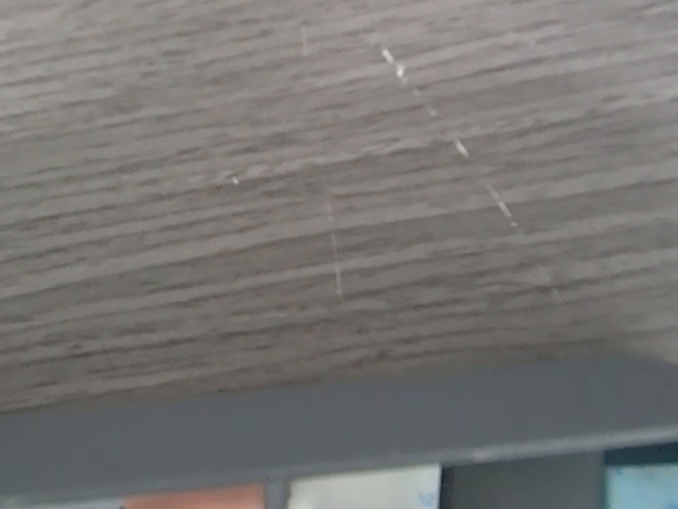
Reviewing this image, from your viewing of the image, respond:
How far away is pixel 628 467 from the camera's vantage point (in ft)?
0.358

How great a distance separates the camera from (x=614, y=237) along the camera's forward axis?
0.376 ft

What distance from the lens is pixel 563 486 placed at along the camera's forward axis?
108 millimetres

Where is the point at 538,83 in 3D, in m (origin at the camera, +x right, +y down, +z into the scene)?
(0.033, -0.028, 0.108)

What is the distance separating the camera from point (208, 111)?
0.103 metres

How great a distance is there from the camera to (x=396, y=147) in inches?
4.23

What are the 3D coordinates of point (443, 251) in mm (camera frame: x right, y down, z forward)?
(17, -1, 112)

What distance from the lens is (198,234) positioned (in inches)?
4.18

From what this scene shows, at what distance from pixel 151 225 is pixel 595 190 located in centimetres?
7.8

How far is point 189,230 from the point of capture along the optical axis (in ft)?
0.347

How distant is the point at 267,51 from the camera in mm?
102

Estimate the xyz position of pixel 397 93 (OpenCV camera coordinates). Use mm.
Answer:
(9, -27, 106)

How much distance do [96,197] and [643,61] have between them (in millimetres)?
97

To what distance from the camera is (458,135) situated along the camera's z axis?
10.8cm

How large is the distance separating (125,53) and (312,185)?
4.0cm

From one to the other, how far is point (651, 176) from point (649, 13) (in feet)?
0.084

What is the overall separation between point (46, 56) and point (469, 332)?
89 mm

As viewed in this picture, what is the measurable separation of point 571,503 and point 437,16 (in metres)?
0.078
